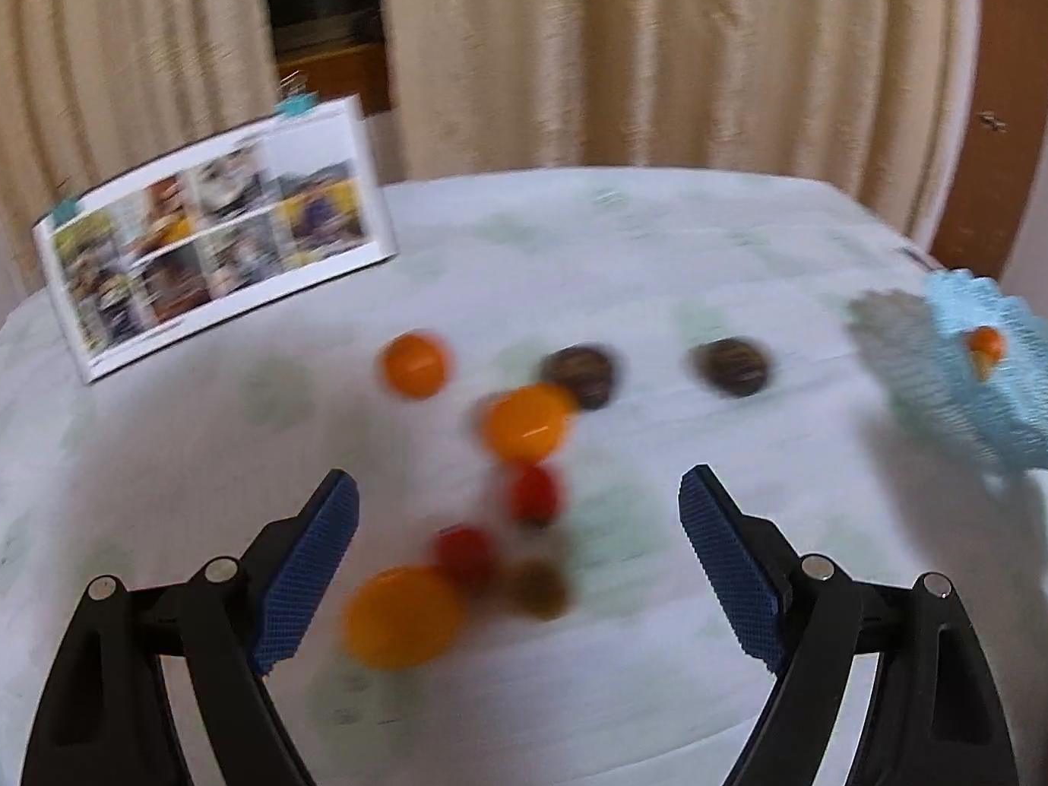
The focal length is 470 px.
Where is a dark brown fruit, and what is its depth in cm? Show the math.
Position in the image: (584, 370)
Opposite edges: (555, 352), (612, 393)
Apparent span = √((612 - 555)² + (393 - 352)²) = 70 px
Actual span ≈ 3.9 cm
Depth = focal length × actual span / apparent span = 470 × 3.9 / 70 = 26.2 cm
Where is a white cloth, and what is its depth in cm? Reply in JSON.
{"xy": [614, 717], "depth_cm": 13.0}
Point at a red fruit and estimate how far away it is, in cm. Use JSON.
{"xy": [467, 556], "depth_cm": 16.3}
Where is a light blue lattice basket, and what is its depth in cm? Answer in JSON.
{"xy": [918, 333], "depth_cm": 29.0}
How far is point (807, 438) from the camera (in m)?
0.223
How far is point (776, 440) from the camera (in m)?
0.225
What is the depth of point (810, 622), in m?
0.053
